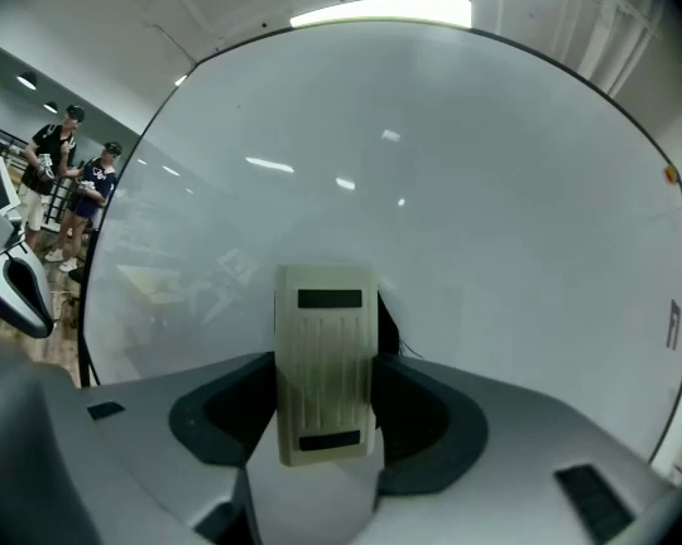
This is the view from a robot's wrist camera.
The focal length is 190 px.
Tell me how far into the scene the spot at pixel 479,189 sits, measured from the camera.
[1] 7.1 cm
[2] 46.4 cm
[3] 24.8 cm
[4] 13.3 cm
4

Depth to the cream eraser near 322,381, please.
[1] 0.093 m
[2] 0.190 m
1

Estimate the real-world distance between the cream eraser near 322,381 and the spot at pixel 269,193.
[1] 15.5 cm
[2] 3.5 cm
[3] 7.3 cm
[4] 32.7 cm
1

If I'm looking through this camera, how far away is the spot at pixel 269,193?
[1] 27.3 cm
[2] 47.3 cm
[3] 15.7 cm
3

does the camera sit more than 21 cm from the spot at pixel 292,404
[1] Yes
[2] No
2

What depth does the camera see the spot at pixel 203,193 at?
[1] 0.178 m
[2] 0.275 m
1

